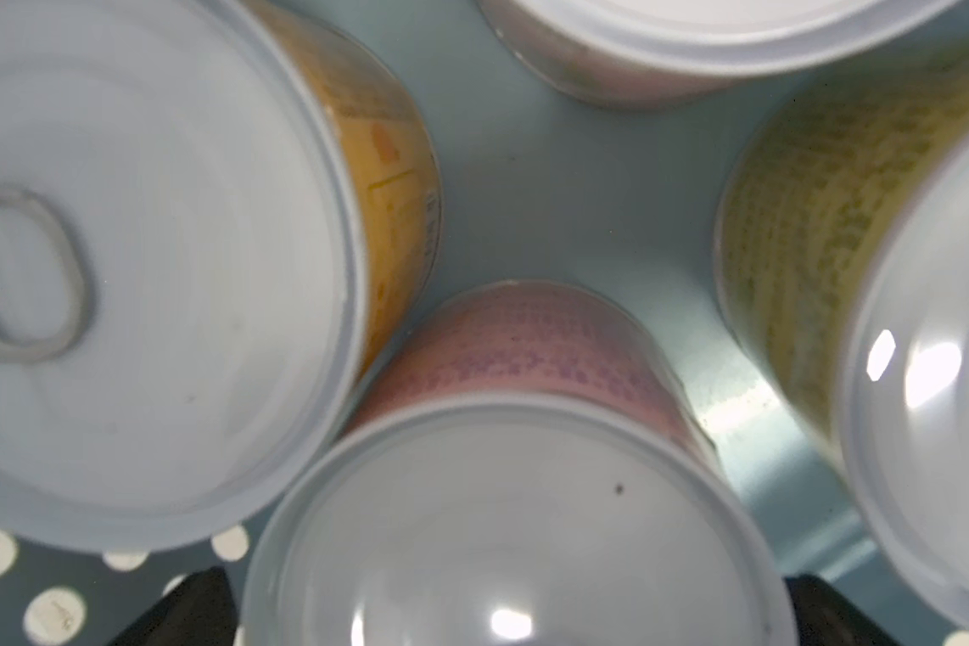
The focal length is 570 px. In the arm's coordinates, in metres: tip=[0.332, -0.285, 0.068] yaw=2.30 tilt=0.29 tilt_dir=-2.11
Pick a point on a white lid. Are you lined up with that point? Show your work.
White lid: at (16, 47)
Going straight down, the gripper lands at: (509, 606)
Gap right in the picture ≈ -0.054 m
Gap up in the picture ≈ 0.081 m
Picture right, in the arm's axes = (cos(yaw), sin(yaw)) = (cos(2.30), sin(2.30)) = (-0.666, 0.746)
Picture up, in the arm's axes = (-sin(yaw), cos(yaw)) = (-0.746, -0.666)
Move = gap right * picture right + gap up * picture up = -0.054 * (-0.666, 0.746) + 0.081 * (-0.746, -0.666) = (-0.024, -0.094) m
New position = tip + move = (0.332, -0.285) + (-0.024, -0.094) = (0.308, -0.379) m
Distance to move = sqrt((-0.024)^2 + (-0.094)^2) = 0.097 m
Lined up (within 0.02 m)? 0.097 >= 0.02, so no
